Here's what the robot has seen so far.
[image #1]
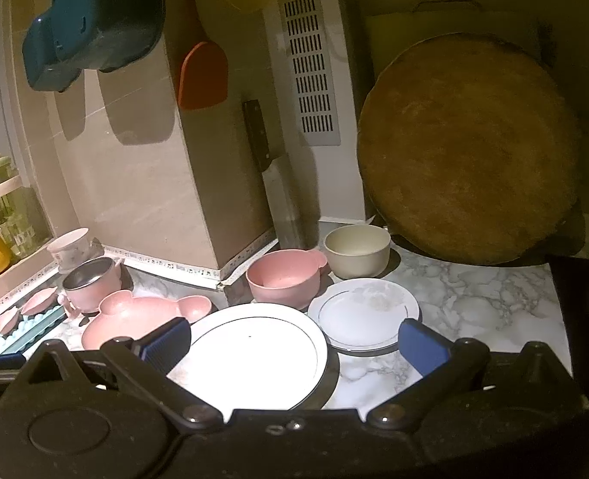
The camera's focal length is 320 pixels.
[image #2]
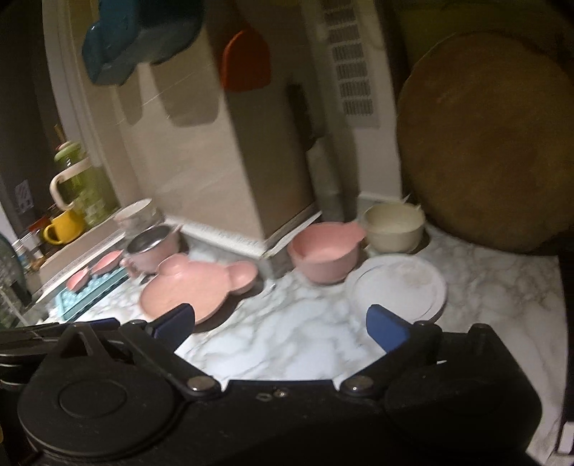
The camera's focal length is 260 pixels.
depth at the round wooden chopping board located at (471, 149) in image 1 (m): 0.43
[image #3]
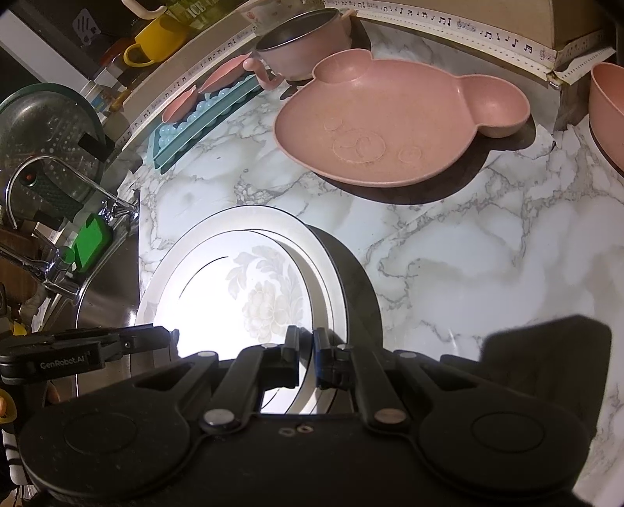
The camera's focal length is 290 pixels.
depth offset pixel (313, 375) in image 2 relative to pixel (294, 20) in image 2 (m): -0.07
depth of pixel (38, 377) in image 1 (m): 0.06
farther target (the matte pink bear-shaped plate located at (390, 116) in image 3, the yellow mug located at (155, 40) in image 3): yellow mug
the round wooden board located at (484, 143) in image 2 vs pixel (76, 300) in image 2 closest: round wooden board located at (484, 143) in image 2
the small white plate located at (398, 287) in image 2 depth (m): 0.39
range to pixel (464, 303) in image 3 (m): 0.16
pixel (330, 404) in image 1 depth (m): 0.33
